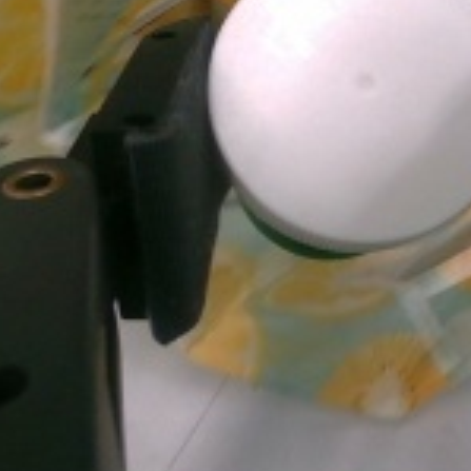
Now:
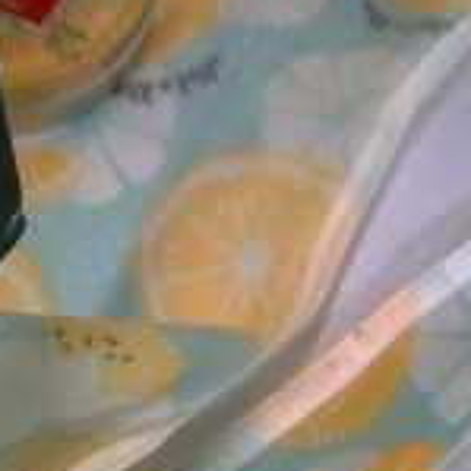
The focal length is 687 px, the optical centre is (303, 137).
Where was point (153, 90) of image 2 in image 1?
hidden
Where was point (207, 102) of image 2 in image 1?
hidden
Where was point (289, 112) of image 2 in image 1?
out of view
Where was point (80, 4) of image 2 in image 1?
out of view
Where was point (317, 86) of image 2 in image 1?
out of view
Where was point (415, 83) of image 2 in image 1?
out of view
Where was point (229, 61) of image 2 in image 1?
hidden
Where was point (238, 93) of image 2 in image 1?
hidden
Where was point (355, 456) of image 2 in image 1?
out of view
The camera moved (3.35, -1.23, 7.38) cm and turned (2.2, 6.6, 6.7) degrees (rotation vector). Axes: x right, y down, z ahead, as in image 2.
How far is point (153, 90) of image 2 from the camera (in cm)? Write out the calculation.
In image 1: hidden, so can't triangulate
Depth ≈ 16.7 cm
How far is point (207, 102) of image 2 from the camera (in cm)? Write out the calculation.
In image 1: hidden, so can't triangulate
Depth ≈ 16.8 cm
